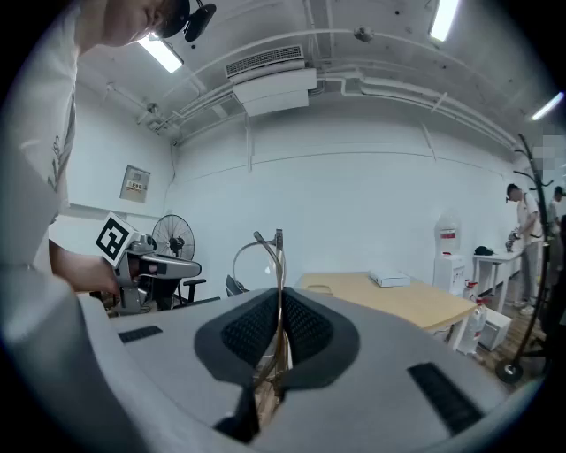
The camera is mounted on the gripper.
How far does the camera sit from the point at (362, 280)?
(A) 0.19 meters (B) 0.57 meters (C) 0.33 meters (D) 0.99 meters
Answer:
D
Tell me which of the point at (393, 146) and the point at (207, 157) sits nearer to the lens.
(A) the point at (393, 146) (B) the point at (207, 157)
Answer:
A
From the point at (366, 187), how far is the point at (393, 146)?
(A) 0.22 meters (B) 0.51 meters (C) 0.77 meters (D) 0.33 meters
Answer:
C
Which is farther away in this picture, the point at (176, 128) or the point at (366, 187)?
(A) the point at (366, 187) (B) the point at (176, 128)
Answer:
B
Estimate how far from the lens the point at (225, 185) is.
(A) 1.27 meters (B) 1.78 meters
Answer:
B
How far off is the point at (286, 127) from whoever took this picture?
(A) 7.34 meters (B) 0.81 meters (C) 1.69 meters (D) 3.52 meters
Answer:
C
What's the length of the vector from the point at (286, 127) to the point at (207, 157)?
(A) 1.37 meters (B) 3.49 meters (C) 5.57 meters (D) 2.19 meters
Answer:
A
